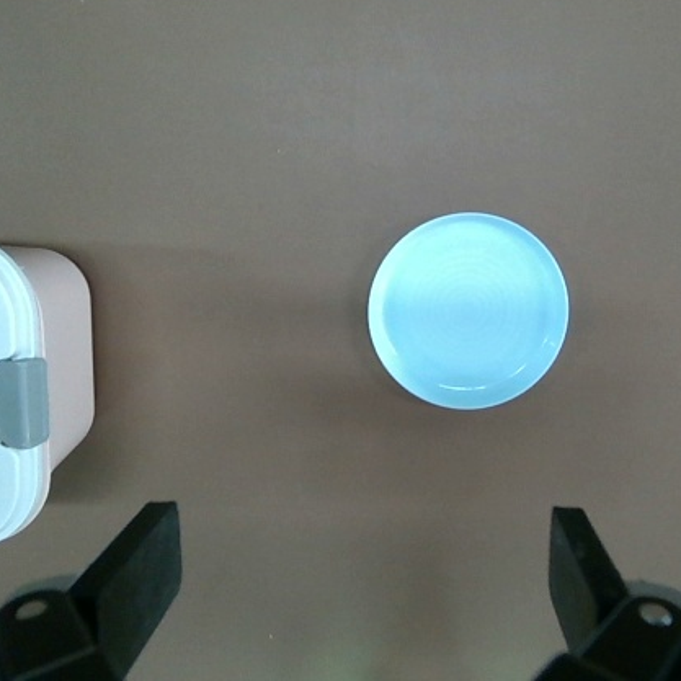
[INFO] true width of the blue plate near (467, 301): 0.18 metres
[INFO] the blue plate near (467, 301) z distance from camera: 0.59 metres
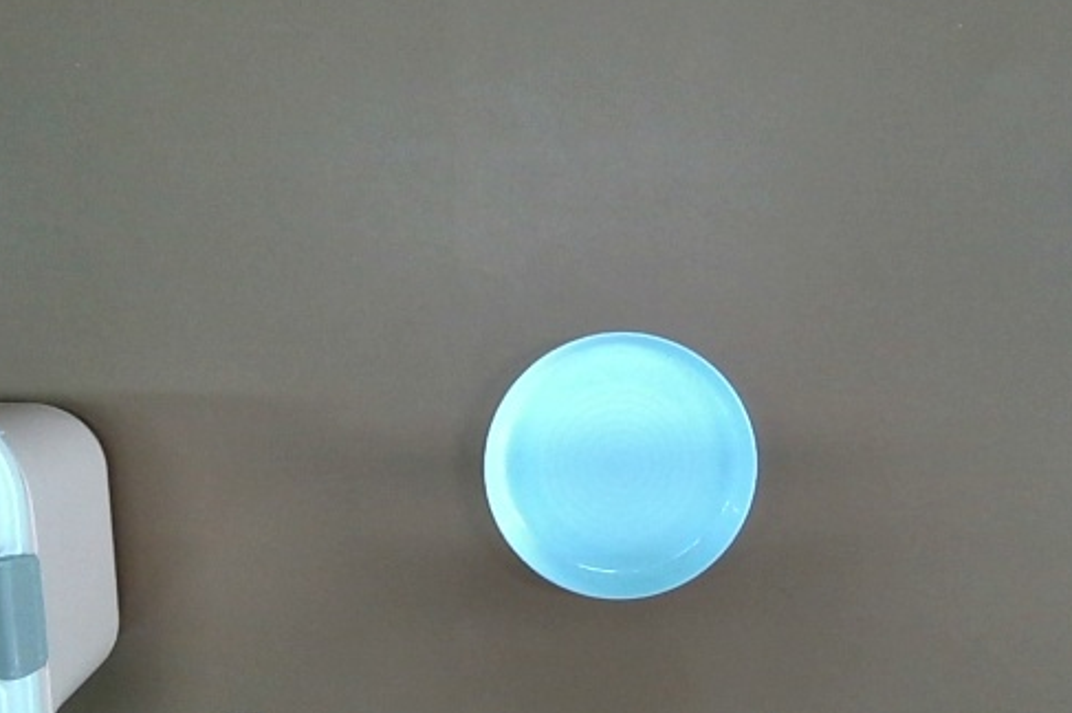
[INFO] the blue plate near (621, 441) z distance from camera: 0.59 metres
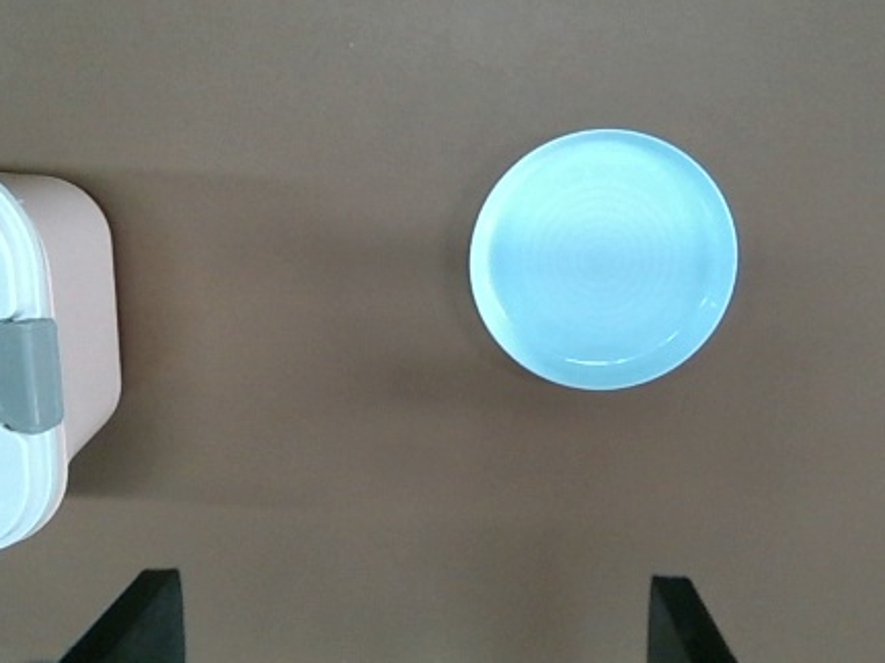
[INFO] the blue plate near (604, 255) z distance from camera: 0.56 metres
